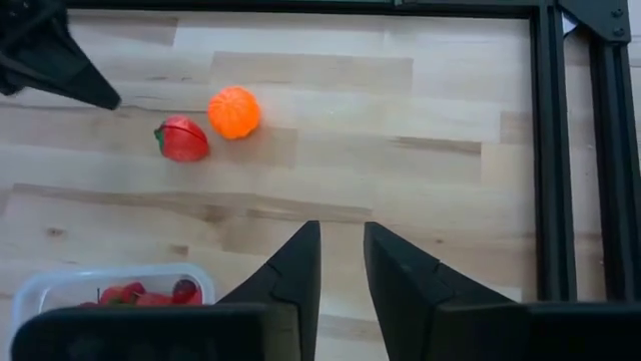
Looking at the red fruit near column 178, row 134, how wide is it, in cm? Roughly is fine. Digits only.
5
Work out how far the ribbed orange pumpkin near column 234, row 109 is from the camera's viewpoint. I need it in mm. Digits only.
316
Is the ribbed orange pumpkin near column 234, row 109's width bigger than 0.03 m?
Yes
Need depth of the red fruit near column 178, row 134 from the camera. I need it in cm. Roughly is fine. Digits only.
31
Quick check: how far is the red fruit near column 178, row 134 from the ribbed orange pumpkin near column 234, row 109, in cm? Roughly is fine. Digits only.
6
